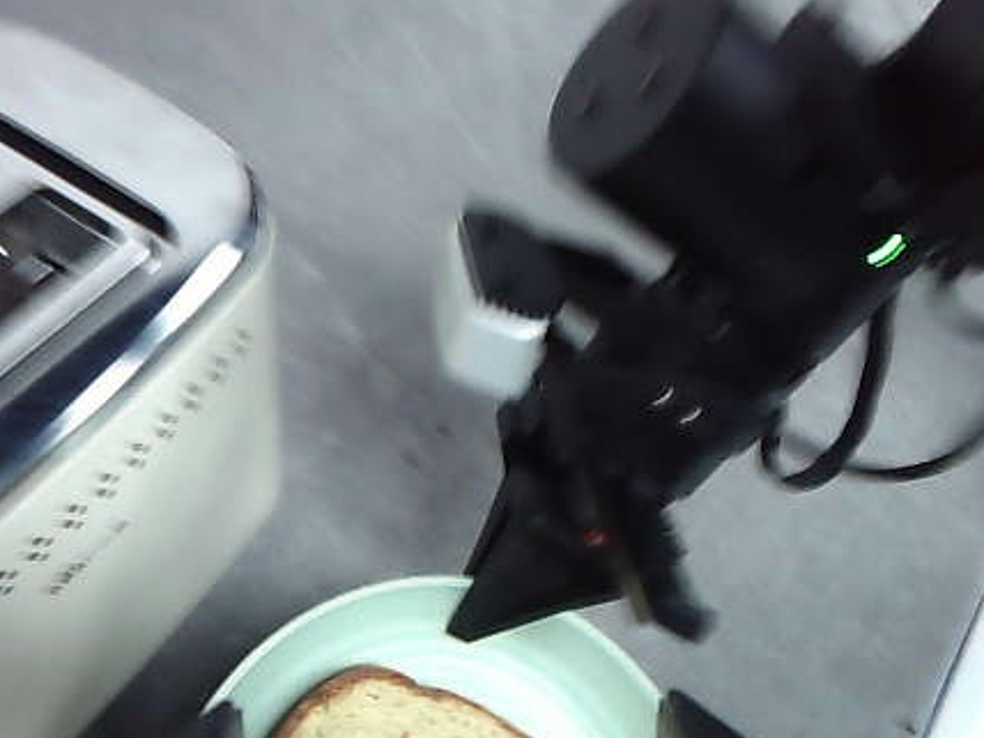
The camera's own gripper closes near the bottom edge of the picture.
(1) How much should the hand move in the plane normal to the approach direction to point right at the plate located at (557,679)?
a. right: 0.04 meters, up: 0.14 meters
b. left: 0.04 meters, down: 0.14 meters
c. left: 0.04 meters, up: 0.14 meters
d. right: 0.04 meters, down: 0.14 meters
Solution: d. right: 0.04 meters, down: 0.14 meters
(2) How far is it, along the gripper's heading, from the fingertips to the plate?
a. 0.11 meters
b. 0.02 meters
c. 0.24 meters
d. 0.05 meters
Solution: c. 0.24 meters
